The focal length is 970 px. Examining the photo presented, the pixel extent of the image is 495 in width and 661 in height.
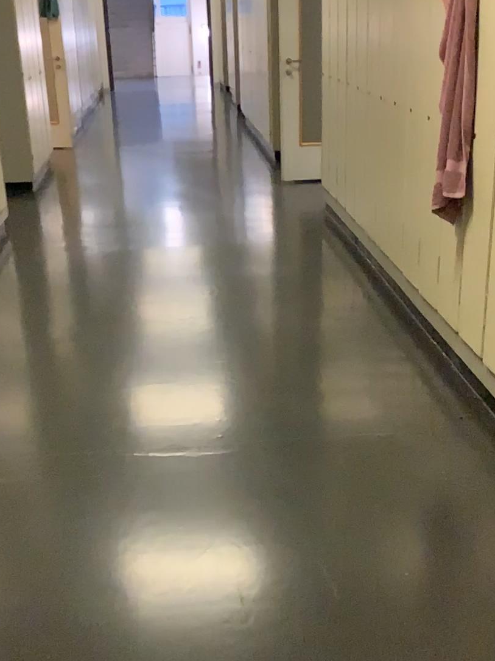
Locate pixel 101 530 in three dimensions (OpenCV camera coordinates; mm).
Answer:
(-436, 601, 2876)

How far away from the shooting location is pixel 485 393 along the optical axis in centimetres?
368

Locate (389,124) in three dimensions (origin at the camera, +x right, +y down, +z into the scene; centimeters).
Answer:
(70, -101, 488)

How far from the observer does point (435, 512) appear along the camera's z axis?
9.55 ft

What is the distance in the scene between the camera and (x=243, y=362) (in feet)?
14.0

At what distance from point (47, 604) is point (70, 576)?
5.4 inches

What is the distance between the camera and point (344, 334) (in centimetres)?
455

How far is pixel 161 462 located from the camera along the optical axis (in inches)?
131

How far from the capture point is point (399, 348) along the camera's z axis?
436 cm

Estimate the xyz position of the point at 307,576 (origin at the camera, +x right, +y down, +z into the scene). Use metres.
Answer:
(0.16, 0.67, 2.60)

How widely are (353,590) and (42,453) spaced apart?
1.36 meters

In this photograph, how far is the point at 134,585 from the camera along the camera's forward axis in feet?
8.49

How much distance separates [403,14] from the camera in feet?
15.0

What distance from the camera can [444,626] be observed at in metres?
2.36
